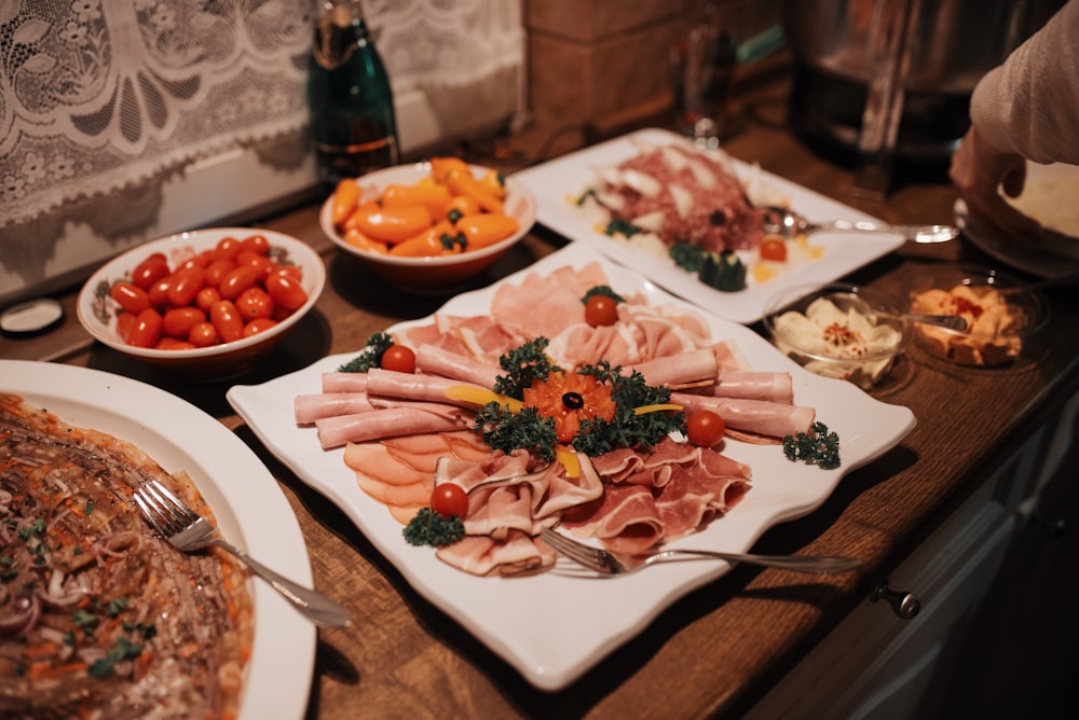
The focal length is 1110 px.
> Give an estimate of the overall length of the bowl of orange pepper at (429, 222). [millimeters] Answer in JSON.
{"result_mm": 160}
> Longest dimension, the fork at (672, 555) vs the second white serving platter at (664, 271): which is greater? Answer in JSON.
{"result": "second white serving platter"}
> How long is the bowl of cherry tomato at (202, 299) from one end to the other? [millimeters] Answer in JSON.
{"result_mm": 167}
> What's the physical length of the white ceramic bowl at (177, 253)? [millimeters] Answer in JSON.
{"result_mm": 164}
